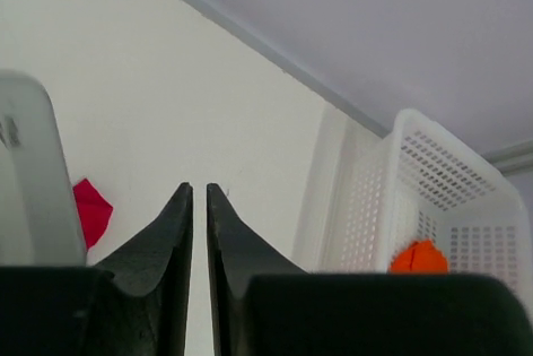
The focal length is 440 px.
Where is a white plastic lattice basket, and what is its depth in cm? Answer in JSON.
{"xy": [422, 184], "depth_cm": 61.0}
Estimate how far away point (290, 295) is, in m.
0.032
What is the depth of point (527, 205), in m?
0.598
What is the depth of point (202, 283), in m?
0.072
